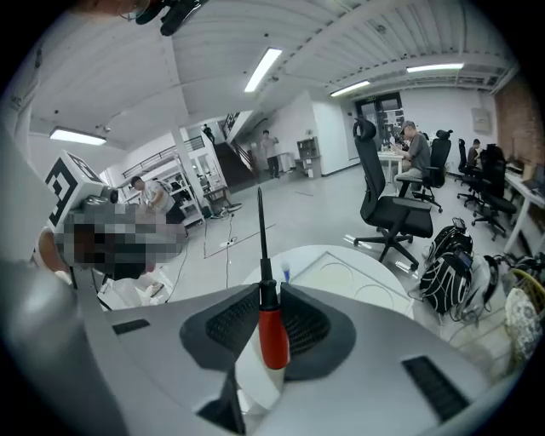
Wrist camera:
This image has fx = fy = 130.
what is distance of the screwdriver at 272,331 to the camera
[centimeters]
about 9.3 cm
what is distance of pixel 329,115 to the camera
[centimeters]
about 308.4 cm
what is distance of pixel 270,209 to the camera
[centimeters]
about 255.8 cm
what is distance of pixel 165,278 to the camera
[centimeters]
about 144.1 cm
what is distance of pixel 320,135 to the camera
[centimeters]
about 319.5 cm
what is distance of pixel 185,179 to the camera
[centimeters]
about 253.5 cm
